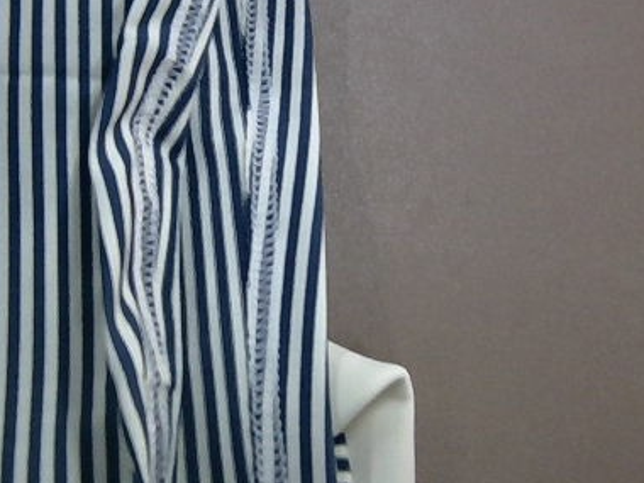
- At what distance from the camera does the point at (321, 246) appear? I need it in cm.
- ~19.9 centimeters
- What's the camera's distance to the point at (255, 143)? I need it in cm.
- ~21.1 centimeters
- I want to know how far the point at (92, 421) is from the camera. I need it in cm.
- ~18.4 centimeters
- I want to know how far the point at (546, 283) is from the camera. I need it in cm.
- ~23.7 centimeters
- The point at (514, 294) — depth? I need it in cm.
- ~23.4 centimeters
- If I'm looking through this camera, how far away is the point at (414, 236)? I need it in cm.
- ~23.2 centimeters
- If you stretched a string from the point at (92, 421) straight to the point at (387, 329), how long would it be? I need it in cm.
- ~8.4 centimeters
- Depth to the point at (387, 329), please. I need it in cm.
- ~22.1 centimeters
